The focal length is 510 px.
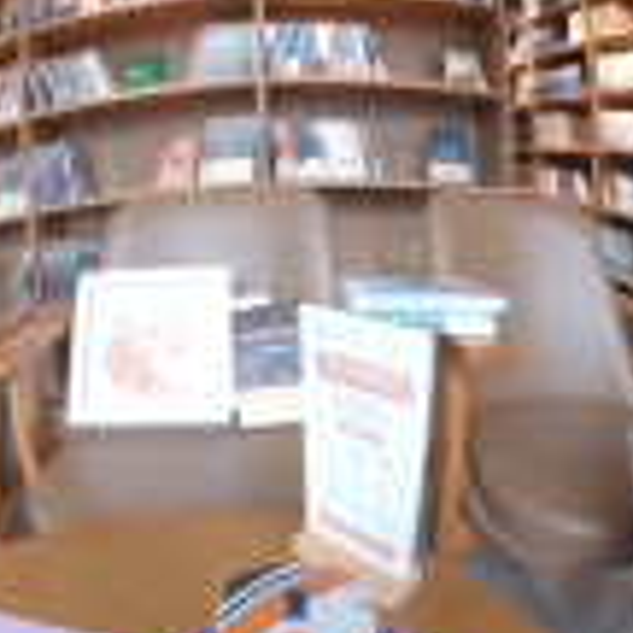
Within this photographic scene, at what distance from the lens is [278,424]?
32.81 inches

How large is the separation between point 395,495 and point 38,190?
5.942 ft

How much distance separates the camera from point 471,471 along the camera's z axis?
2.481 feet

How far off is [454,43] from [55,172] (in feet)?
5.003

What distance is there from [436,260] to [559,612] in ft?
2.800

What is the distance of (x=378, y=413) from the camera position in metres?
0.332

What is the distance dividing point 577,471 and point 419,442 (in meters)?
0.522

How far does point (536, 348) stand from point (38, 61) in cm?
189.9

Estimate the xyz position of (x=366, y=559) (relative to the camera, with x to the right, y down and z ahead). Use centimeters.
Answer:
(4.0, 18.7, 36.7)

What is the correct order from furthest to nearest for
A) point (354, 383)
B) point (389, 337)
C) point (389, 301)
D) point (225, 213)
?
point (225, 213), point (389, 301), point (354, 383), point (389, 337)

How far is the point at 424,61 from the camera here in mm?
1871

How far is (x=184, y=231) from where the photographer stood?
962 mm

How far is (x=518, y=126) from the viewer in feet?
11.707

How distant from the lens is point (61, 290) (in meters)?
1.735

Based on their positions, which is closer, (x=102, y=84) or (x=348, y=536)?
(x=348, y=536)

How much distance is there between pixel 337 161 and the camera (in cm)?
172.3

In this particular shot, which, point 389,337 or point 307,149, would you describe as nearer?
point 389,337

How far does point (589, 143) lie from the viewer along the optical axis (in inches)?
106.17

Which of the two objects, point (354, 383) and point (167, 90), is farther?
point (167, 90)

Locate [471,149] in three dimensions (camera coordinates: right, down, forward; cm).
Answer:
(62.1, -70.8, 195.5)

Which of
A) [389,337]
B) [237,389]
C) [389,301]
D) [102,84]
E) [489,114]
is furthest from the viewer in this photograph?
[489,114]

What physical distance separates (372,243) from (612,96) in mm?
1704

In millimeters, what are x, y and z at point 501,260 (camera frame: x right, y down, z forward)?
(363, -124, 976)
